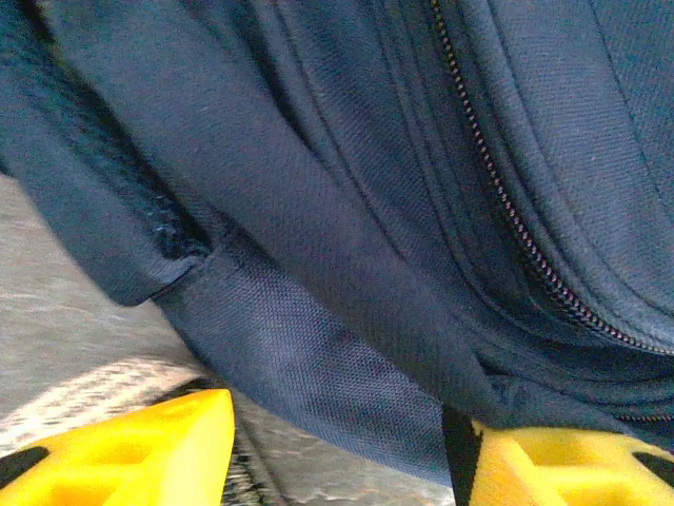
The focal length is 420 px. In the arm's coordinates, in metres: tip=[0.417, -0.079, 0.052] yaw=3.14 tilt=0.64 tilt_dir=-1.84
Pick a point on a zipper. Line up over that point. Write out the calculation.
Zipper: at (506, 216)
Spot straight below the gripper: (331, 401)
Gap right in the image ~ 0.032 m
Gap up in the image ~ 0.040 m
Image right, in the arm's axes = (cos(yaw), sin(yaw)) = (cos(3.14), sin(3.14)) = (-1.000, 0.002)
Image up, in the arm's axes = (-sin(yaw), cos(yaw)) = (-0.002, -1.000)
Move = gap right * image right + gap up * image up = 0.032 * (-1.000, 0.002) + 0.040 * (-0.002, -1.000) = (-0.032, -0.040) m
Goal = tip + move = (0.417, -0.079) + (-0.032, -0.040) = (0.385, -0.119) m
Distance to move = sqrt((-0.032)**2 + (-0.040)**2) = 0.051 m
Lined up before moving (within 0.02 m)? 0.051 >= 0.02, so no
